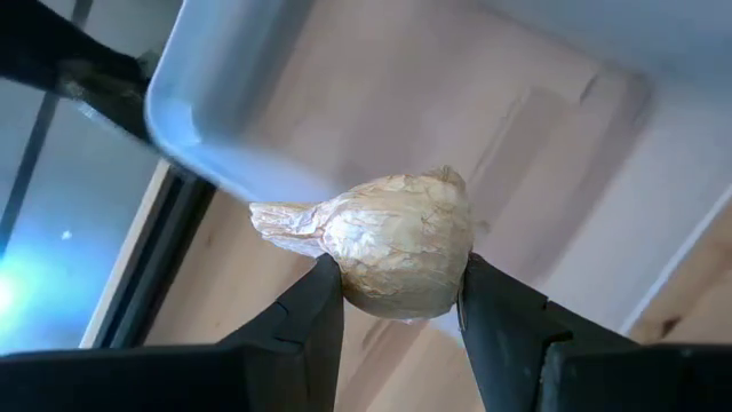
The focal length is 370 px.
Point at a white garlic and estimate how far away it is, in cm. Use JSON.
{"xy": [392, 229], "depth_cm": 9.2}
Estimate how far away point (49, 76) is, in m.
0.183
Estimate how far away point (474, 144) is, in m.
0.176
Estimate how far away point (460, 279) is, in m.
0.095
